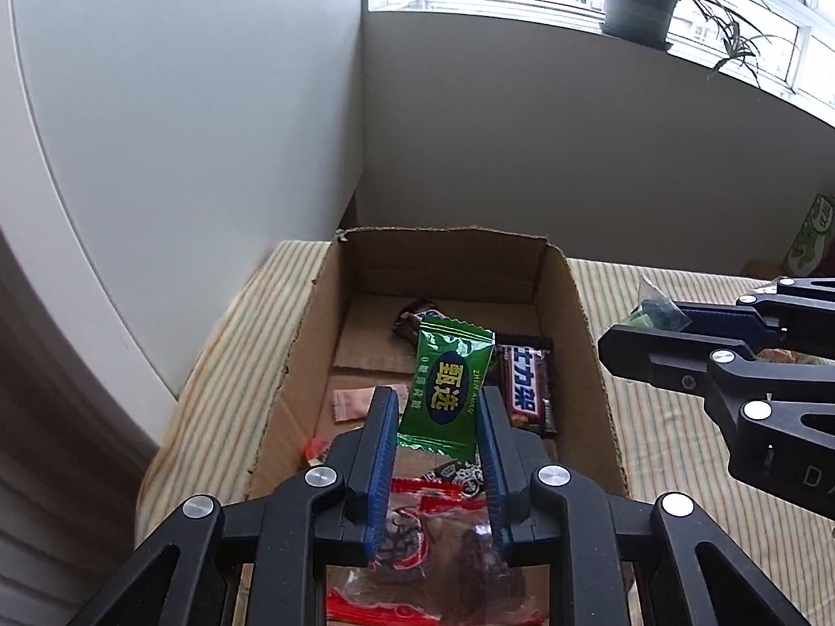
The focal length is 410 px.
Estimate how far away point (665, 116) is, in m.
0.64
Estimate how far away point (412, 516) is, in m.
0.17
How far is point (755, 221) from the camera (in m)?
0.77
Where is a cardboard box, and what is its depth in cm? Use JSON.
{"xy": [501, 281], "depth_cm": 32.3}
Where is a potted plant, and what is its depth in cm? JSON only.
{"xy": [638, 8], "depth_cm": 52.6}
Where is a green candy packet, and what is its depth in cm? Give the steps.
Location: (453, 354)
Endpoints: (435, 452), (461, 321)
Apparent size = √((461 − 435)² + (452 − 321)²) = 134 px
Actual size ≈ 4.3 cm
Distance = focal length × actual size / apparent size = 410 × 4.3 / 134 = 13.2 cm
